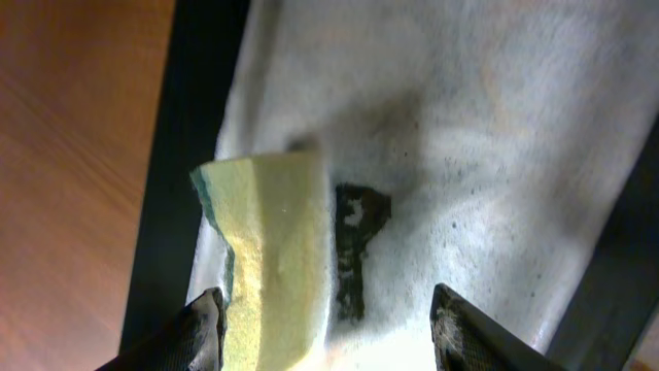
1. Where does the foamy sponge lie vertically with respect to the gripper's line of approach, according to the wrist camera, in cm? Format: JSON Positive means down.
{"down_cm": -1.8}
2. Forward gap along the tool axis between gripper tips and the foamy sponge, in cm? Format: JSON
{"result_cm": 3.5}
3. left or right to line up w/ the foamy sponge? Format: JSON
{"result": "left"}
